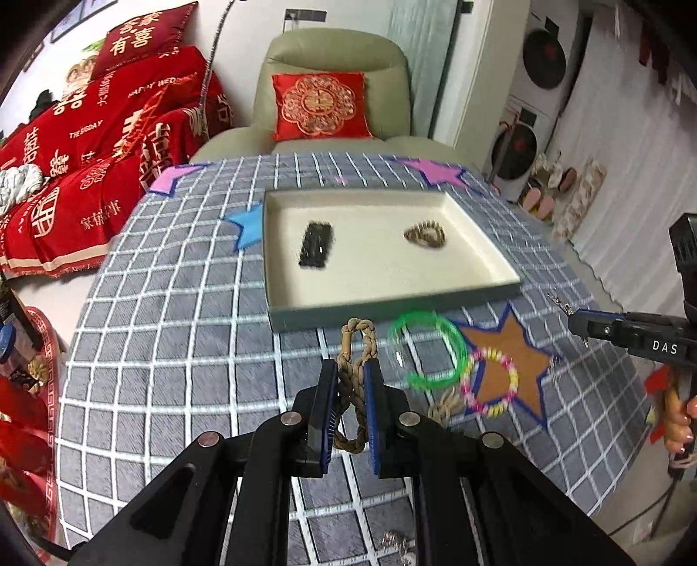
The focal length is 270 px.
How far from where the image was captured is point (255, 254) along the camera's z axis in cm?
29.0

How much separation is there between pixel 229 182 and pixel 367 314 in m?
0.36

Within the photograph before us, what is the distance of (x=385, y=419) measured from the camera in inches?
2.94

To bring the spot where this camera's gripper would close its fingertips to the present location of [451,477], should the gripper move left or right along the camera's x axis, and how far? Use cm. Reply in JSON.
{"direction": "right", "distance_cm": 2.3}

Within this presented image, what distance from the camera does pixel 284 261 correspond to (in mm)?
283

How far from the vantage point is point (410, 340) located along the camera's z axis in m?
0.24

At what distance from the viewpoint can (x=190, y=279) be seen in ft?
0.83

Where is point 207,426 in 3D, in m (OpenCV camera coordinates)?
(-0.108, 0.096, 0.165)

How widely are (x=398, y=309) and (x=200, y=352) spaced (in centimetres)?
18.1

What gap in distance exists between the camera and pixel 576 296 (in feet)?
1.10

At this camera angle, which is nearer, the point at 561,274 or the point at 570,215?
the point at 561,274

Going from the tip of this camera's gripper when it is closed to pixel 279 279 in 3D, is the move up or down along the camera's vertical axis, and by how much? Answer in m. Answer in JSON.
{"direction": "up", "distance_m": 0.053}

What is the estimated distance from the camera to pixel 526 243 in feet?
1.34

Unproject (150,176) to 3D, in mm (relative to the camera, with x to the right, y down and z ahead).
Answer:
(-725, -439, 696)

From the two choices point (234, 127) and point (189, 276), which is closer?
point (189, 276)

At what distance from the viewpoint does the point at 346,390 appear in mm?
119

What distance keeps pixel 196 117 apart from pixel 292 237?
868 millimetres

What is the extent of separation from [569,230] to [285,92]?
221.2 cm

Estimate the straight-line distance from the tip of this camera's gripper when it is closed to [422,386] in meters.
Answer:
0.11

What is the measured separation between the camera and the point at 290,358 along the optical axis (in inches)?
8.42

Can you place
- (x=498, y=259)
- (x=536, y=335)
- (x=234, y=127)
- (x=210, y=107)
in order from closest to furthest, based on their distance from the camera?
(x=536, y=335), (x=498, y=259), (x=210, y=107), (x=234, y=127)

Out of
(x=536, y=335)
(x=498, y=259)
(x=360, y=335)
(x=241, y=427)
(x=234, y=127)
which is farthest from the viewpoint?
(x=234, y=127)

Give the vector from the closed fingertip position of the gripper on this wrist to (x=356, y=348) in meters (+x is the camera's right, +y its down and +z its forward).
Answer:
(0.004, 0.008, 0.098)

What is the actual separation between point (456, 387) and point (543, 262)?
12.86 inches

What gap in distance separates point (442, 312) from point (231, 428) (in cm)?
22.5

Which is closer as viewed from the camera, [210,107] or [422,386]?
[422,386]

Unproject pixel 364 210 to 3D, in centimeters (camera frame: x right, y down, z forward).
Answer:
(1.9, -12.7, 37.7)
